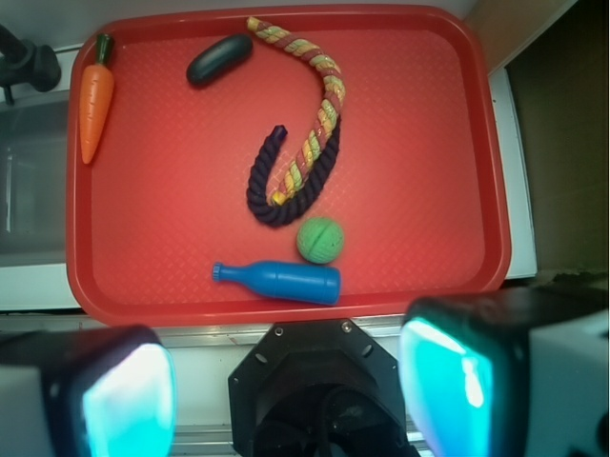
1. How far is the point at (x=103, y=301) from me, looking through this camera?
27.9cm.
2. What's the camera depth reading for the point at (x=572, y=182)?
25.9cm.
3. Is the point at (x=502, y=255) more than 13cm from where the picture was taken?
Yes.
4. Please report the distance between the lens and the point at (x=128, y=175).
29.3cm.
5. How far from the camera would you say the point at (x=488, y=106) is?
29.7cm.
